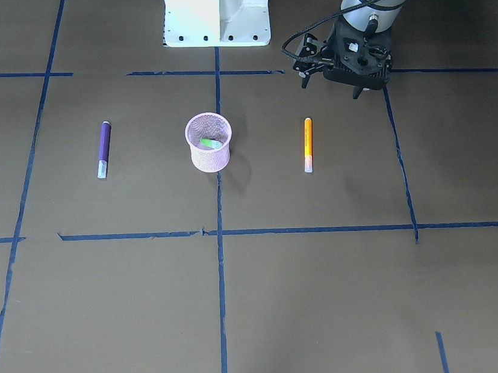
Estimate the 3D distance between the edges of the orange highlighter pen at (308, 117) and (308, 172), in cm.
13.3
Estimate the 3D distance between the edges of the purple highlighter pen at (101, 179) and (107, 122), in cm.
13.3
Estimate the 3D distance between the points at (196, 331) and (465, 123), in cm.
75.6
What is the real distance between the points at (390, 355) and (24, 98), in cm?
93.3
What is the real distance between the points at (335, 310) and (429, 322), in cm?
17.8
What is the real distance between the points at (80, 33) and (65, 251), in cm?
55.0
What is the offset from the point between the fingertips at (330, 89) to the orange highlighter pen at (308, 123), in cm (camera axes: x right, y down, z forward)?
-0.6, 2.6, 21.9
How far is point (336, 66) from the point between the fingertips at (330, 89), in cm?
17.9
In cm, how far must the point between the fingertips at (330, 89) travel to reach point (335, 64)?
18.0
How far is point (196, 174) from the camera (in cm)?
88.4
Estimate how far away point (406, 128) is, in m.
0.96
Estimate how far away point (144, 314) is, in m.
0.76
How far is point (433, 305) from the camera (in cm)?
79.2
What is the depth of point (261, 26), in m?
1.04
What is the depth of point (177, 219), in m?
0.84
